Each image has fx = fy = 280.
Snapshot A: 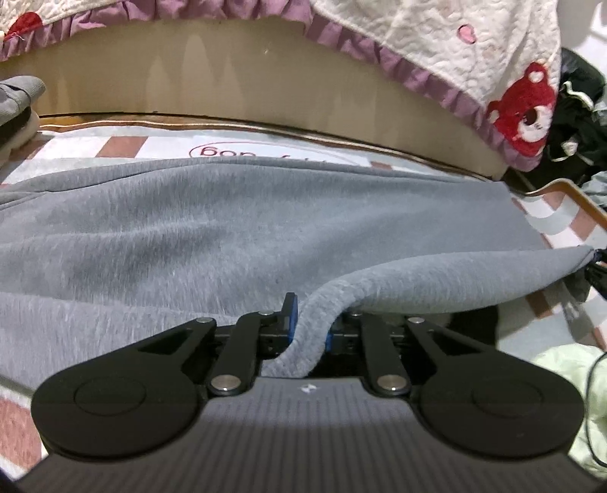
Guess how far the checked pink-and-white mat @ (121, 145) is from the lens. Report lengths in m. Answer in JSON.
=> {"value_m": 0.337}
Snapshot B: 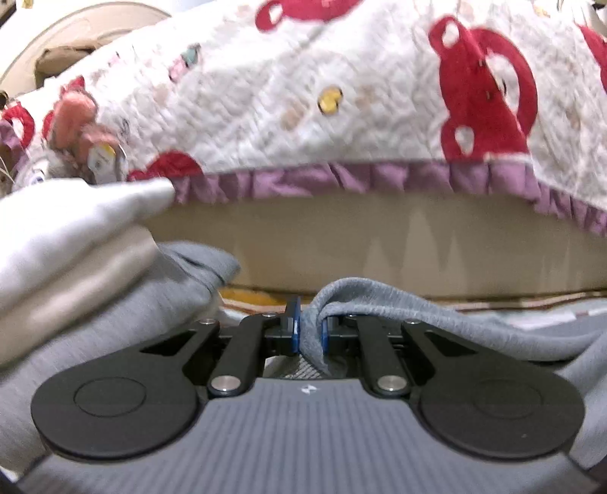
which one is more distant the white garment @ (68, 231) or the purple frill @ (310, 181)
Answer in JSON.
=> {"value": "purple frill"}
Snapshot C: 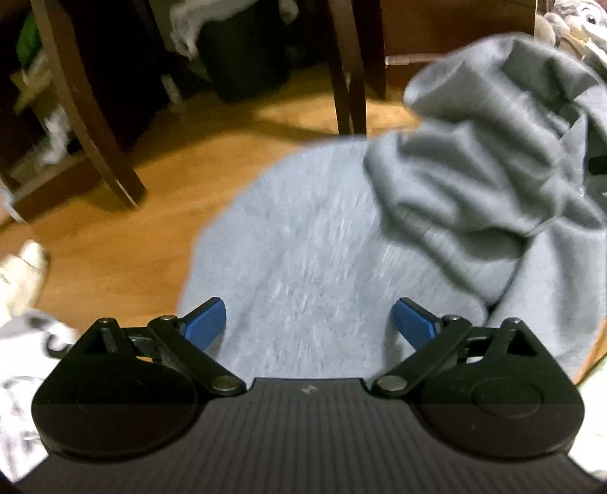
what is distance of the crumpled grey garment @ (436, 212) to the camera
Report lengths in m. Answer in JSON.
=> {"value_m": 0.150}
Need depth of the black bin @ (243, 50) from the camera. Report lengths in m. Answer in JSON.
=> {"value_m": 0.445}
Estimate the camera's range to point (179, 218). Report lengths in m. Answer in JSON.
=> {"value_m": 0.338}
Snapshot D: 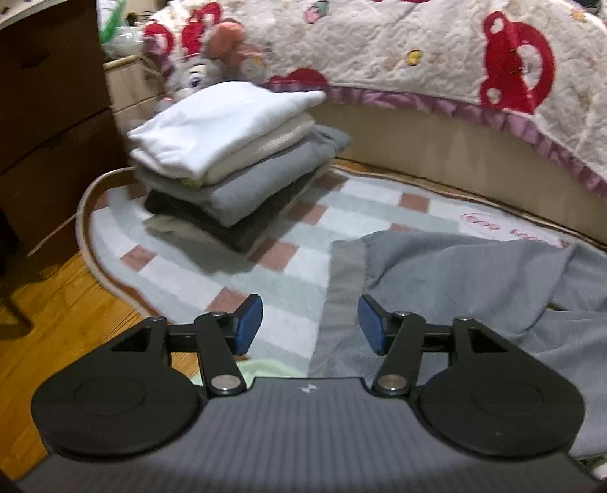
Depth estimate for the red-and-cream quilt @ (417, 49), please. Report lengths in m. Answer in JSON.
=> {"value_m": 0.493}
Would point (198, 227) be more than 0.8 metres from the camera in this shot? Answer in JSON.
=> {"value": false}
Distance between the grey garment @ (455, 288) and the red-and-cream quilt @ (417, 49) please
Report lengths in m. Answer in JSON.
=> {"value_m": 0.506}
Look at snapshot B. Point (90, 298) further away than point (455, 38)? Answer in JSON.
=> {"value": false}
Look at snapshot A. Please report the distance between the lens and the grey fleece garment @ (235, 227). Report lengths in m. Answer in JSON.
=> {"value_m": 0.258}
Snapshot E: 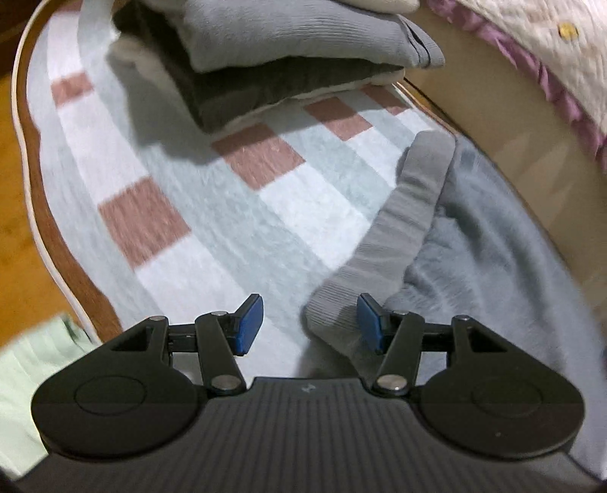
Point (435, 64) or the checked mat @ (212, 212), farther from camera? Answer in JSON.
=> {"value": "point (435, 64)"}
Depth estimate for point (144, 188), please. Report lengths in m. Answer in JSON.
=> {"value_m": 0.207}
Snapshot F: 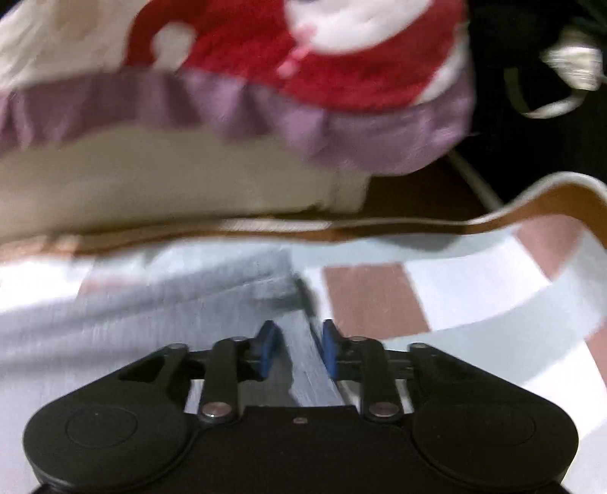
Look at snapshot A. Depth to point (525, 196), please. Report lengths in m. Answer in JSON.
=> {"value_m": 0.622}
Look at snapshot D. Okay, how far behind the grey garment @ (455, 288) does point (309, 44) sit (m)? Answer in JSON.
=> {"value_m": 0.248}
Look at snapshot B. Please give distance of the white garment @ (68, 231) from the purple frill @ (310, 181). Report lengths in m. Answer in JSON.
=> {"value_m": 0.301}
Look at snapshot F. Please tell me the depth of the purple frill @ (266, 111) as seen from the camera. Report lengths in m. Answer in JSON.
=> {"value_m": 0.152}
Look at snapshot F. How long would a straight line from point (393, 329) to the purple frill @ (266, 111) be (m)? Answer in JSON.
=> {"value_m": 0.160}
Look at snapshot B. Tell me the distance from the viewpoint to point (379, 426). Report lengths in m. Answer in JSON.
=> {"value_m": 0.046}
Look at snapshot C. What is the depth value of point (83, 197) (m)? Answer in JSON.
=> {"value_m": 0.419}
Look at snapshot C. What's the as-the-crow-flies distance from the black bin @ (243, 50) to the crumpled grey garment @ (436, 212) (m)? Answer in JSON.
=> {"value_m": 0.490}
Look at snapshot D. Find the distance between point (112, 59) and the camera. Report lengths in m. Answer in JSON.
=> {"value_m": 0.575}
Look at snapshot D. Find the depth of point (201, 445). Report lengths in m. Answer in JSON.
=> {"value_m": 0.040}
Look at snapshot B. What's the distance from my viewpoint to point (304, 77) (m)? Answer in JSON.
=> {"value_m": 0.360}
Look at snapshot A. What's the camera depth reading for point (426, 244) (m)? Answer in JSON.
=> {"value_m": 0.328}
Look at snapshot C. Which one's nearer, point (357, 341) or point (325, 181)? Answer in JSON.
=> {"value": "point (357, 341)"}
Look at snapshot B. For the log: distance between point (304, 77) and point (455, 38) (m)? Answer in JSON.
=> {"value_m": 0.237}
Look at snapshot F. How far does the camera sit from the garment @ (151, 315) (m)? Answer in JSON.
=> {"value_m": 0.151}
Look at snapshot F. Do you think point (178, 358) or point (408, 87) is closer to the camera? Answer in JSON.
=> {"value": "point (178, 358)"}
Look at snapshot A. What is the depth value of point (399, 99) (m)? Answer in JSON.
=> {"value_m": 0.464}
